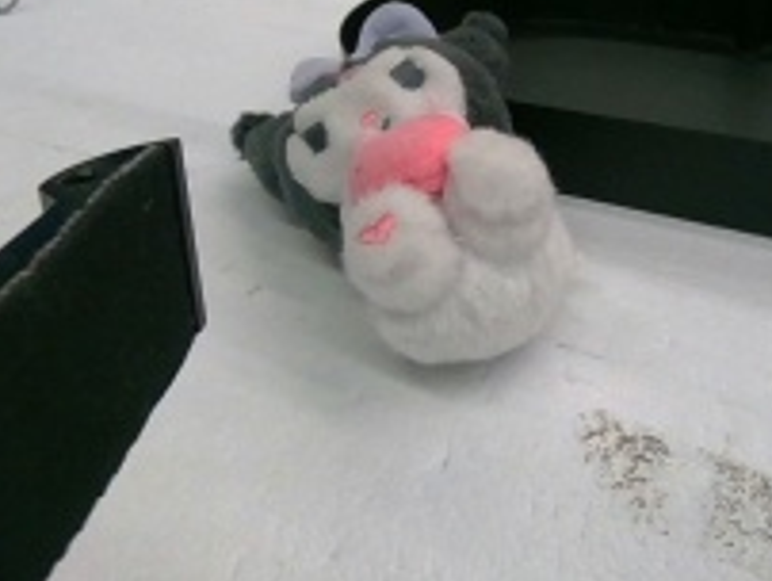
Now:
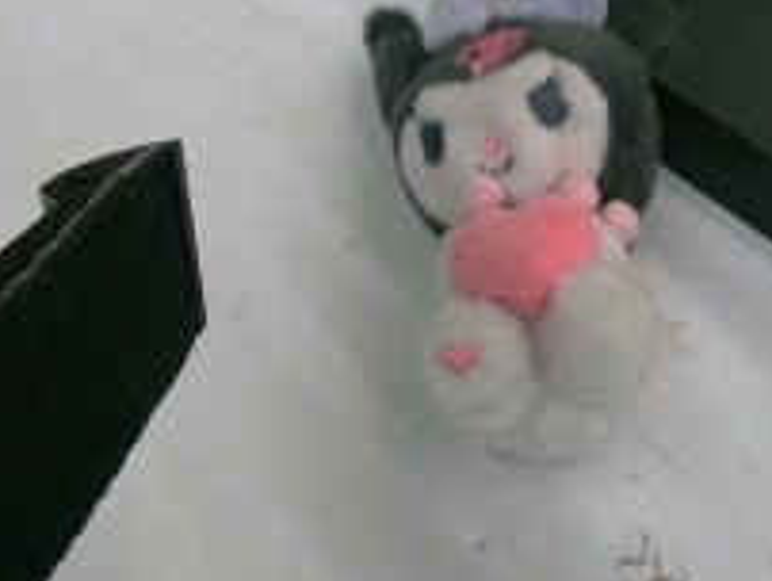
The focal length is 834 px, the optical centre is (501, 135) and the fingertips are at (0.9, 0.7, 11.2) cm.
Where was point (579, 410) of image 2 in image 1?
[499, 271]
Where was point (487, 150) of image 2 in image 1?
[365, 122]
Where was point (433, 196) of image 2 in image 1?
[324, 176]
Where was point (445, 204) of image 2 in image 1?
[336, 176]
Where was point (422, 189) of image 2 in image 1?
[312, 178]
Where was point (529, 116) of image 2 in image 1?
[394, 85]
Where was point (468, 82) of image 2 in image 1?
[336, 85]
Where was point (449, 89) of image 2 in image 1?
[321, 96]
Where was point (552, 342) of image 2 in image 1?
[458, 195]
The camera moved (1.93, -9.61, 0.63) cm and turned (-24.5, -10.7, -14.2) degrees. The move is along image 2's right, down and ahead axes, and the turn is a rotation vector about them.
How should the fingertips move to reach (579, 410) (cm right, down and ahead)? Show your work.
Same point in image 1: (499, 271)
Lens distortion: small
Without the rotation = (499, 271) rotated by (24.5, 10.7, 14.2) degrees = (670, -75)
Shift in y = -75 - 410 = -485 px
Pixels from centre = -75 - 135 = -210 px
Depth = (focal length · move down - pixels from centre · move ahead) / shift = (834 · (-9.61) - (-210) · 0.63) / (-485) = (-8014.74 - (-132.3)) / (-485) = -7882.44 / (-485) = 16.3 cm
Right of the camera = (x - centre x) · depth / focal length = (579 - 501) · 16.3 / 834 = 1.5 cm
Down from the camera = (y - centre y) · depth / focal length = (410 - 135) · 16.3 / 834 = 5.4 cm
From the fingertips = (right, down, depth) - fingertips = (1.5, 5.4, 16.3) - (0.9, 0.7, 11.2) = (0.6, 4.7, 5.1) cm
If I closed now, would that point be between the fingertips? no
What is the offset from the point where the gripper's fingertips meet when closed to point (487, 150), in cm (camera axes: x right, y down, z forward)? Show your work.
Same point in image 1: (365, 122)
Lens distortion: small
Without the rotation = (365, 122) rotated by (24.5, 10.7, 14.2) degrees = (572, -273)
Shift in y = -273 - 150 = -423 px
Pixels from centre = -273 - 135 = -408 px
Depth = (focal length · move down - pixels from centre · move ahead) / shift = (834 · (-9.61) - (-408) · 0.63) / (-423) = (-8014.74 - (-257.04)) / (-423) = -7757.7 / (-423) = 18.3 cm
Right of the camera = (x - centre x) · depth / focal length = (487 - 501) · 18.3 / 834 = -0.3 cm
Down from the camera = (y - centre y) · depth / focal length = (150 - 135) · 18.3 / 834 = 0.3 cm
From the fingertips = (right, down, depth) - fingertips = (-0.3, 0.3, 18.3) - (0.9, 0.7, 11.2) = (-1.2, -0.4, 7.1) cm
If I closed now, would that point be between the fingertips? no
